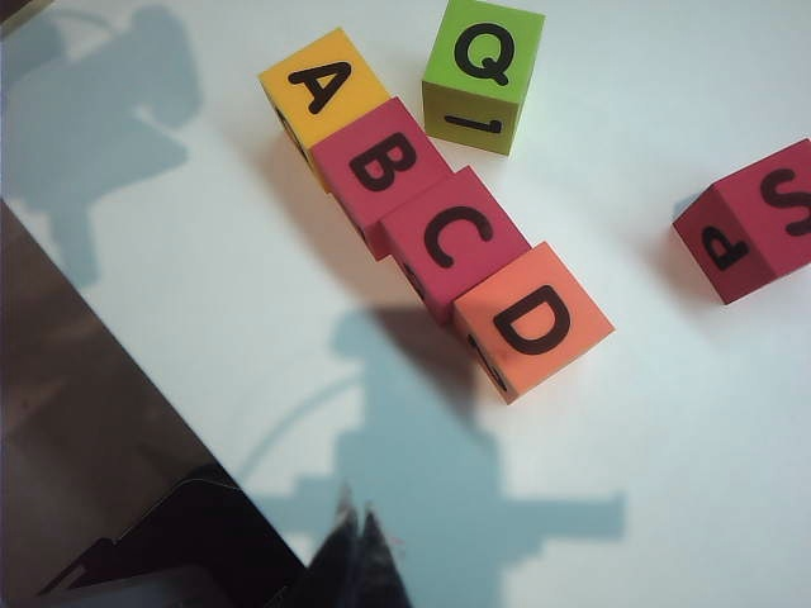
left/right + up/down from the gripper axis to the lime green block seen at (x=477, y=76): 1.4 inches right, 1.1 inches up
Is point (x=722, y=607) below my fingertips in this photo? yes
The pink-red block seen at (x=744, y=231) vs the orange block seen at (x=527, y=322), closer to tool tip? the orange block
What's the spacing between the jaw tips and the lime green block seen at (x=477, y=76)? 9.4 inches
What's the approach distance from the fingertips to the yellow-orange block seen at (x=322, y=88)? 9.2 inches
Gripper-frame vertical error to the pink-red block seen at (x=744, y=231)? 1.0 inches down
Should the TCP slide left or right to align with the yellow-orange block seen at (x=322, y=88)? left
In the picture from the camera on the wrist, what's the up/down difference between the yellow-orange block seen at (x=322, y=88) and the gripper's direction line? 0.9 inches up
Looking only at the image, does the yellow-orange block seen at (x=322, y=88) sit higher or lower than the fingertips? higher
